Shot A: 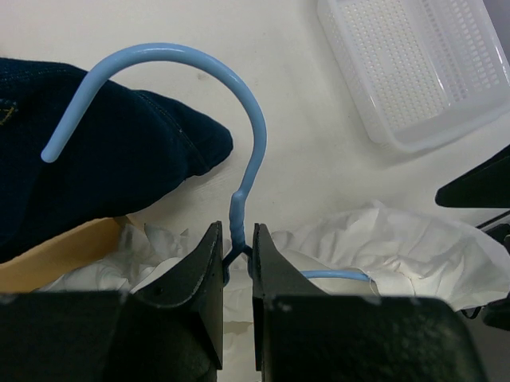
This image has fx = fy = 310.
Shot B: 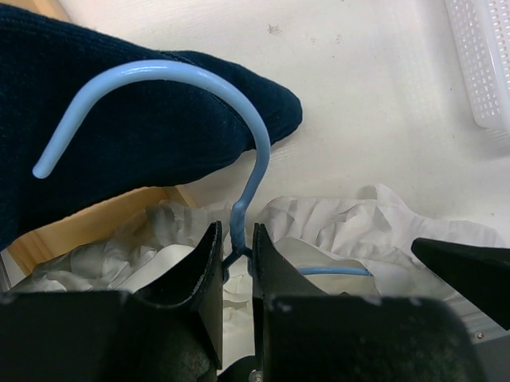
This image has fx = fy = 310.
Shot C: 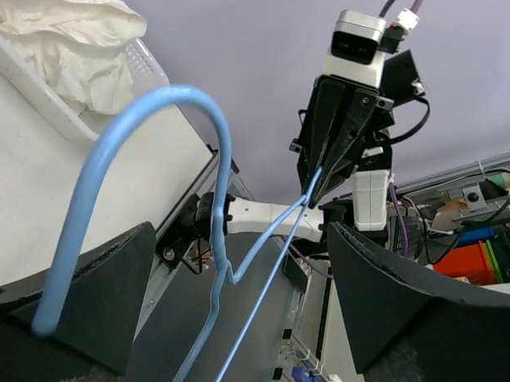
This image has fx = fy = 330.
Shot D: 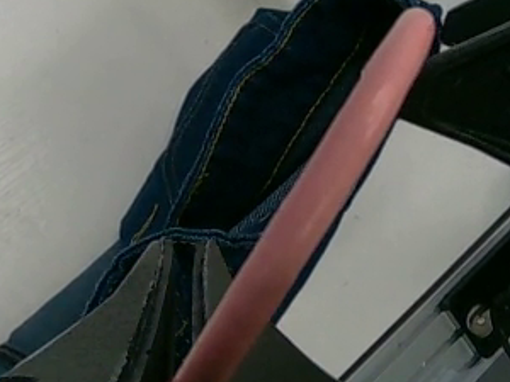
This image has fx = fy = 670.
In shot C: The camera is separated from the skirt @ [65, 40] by 19.6in.
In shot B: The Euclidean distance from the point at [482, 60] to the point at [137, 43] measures 18.8in.
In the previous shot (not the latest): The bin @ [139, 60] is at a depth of 27.7in.
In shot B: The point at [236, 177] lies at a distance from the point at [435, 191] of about 11.9in.
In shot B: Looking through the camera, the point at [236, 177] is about 18.3in away.
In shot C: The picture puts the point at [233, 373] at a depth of 29.6in.
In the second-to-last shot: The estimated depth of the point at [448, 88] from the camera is 25.9in.
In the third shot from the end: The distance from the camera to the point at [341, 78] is 18.0in.
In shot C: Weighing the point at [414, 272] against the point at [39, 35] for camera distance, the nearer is the point at [414, 272].
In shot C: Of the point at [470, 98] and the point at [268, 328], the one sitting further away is the point at [268, 328].
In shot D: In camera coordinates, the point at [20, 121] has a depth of 19.3in.
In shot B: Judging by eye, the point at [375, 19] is 17.8in from the camera.
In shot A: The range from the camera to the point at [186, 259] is 3.9in.
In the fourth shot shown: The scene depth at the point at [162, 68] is 21.0in.
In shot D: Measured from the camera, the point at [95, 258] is 19.9in away.
